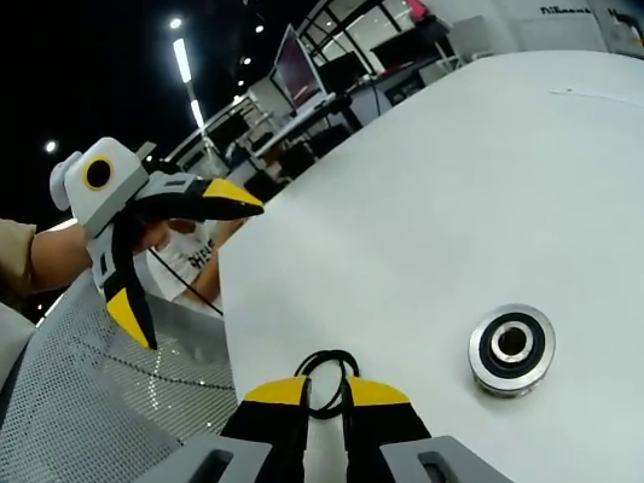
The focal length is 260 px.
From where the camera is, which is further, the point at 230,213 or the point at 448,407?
the point at 230,213

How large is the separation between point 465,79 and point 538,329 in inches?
28.13

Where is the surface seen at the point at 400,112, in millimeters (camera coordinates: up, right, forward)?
(310, 186, 535)

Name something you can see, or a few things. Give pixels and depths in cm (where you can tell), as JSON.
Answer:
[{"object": "wheel", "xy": [514, 348], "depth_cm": 7.8}, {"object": "ring", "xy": [325, 380]}]

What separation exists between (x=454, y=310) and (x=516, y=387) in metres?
0.066

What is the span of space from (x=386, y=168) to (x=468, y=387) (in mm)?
297

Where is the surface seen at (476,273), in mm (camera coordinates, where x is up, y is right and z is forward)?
(-19, 97, 138)

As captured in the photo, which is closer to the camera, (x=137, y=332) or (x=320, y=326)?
(x=137, y=332)

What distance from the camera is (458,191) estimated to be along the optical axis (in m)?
0.207

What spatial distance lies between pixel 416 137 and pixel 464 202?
21.8 cm

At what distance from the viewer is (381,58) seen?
2532 mm

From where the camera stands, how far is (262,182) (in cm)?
329.1

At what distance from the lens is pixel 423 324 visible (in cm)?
13.7

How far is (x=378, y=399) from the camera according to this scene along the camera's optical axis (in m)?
0.081

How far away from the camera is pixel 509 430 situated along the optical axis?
64 millimetres

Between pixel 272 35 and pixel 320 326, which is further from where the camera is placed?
pixel 272 35

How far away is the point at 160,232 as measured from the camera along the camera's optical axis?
230 mm

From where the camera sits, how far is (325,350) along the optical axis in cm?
16.2
